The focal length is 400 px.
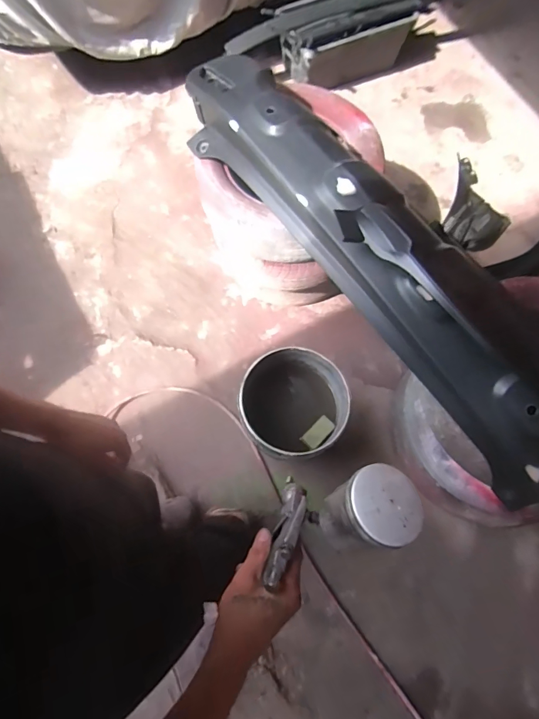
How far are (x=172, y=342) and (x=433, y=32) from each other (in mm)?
2009

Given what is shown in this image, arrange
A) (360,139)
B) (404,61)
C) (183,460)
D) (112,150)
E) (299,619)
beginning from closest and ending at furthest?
(360,139) < (299,619) < (183,460) < (112,150) < (404,61)

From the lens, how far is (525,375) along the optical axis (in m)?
0.710

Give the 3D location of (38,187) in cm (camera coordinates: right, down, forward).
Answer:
(-94.6, -70.4, 162.4)

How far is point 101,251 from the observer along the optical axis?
61.91 inches

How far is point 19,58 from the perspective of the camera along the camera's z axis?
5.792 feet

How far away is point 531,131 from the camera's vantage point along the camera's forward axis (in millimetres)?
1802

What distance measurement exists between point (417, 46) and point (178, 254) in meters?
1.594

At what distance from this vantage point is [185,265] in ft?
5.158

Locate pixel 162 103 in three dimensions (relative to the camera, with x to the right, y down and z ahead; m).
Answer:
(-0.473, -1.129, 1.750)

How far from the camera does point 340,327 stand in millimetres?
1479

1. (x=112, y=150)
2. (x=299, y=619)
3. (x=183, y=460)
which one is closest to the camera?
(x=299, y=619)

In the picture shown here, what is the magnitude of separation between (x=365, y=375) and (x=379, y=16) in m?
1.524

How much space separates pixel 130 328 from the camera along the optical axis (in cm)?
148.8

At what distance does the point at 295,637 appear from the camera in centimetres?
122.4

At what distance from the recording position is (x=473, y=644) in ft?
4.158

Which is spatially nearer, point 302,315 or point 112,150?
point 302,315

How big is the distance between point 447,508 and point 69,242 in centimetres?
167.4

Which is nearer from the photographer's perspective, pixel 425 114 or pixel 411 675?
pixel 411 675

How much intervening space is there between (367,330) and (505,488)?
713 millimetres

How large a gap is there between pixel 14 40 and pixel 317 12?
3.880ft

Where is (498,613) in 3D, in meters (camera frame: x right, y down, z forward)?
(0.746, 0.829, 1.294)

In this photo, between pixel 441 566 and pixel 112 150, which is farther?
pixel 112 150
